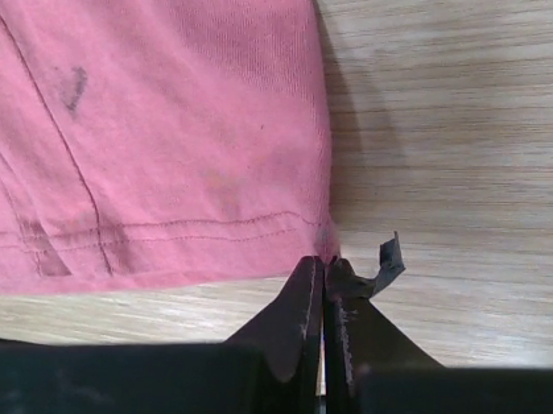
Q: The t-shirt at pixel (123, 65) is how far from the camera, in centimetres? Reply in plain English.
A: Looking through the camera, the t-shirt at pixel (123, 65) is about 16.7 centimetres away.
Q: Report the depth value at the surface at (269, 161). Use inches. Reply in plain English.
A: The distance from the camera to the surface at (269, 161) is 6.3 inches.
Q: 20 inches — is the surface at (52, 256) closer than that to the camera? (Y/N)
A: Y
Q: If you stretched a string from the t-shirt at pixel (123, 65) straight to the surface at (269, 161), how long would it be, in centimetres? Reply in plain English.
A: Going straight from the t-shirt at pixel (123, 65) to the surface at (269, 161) covers 5.5 centimetres.
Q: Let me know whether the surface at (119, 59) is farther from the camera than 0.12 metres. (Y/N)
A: Y
